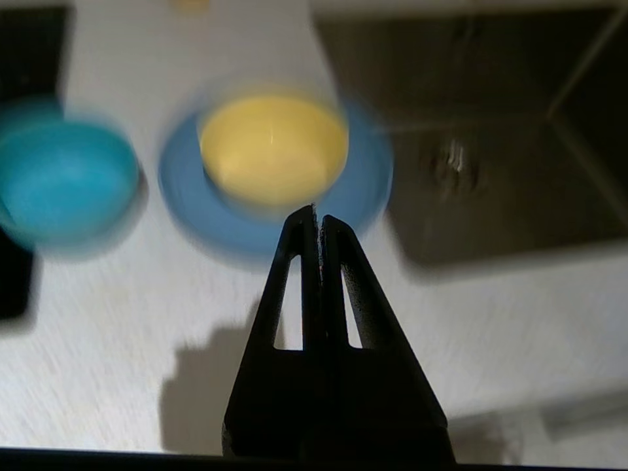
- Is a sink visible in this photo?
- Yes, it is.
- Work out how far the plate near (220,216) is from the camera's viewpoint. Measure in cm. Round it. Write numbers in words.
- thirty-two centimetres
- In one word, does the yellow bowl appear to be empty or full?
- Empty
- Could you estimate how far point (56,399) is from the camera, in cm? Round it. Write numbers in words.
- twenty-five centimetres
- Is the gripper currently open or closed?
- The gripper is closed.
- Distance of the plate near (220,216) relative to point (56,399), in cm? Round it. Write numbers in words.
- sixteen centimetres
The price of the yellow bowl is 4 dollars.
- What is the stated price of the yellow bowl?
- 4 dollars
- Between point (67,379) and point (5,87), what's the distance, in cm? Round it. Write numbers in words.
- thirty centimetres
